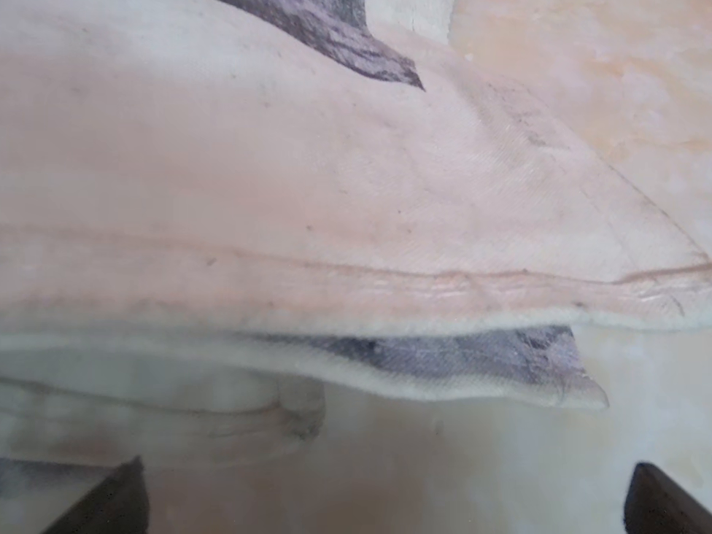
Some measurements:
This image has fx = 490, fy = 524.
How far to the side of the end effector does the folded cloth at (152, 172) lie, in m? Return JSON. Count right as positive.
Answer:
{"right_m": -0.042}
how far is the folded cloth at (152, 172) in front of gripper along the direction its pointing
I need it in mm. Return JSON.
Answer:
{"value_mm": 18}
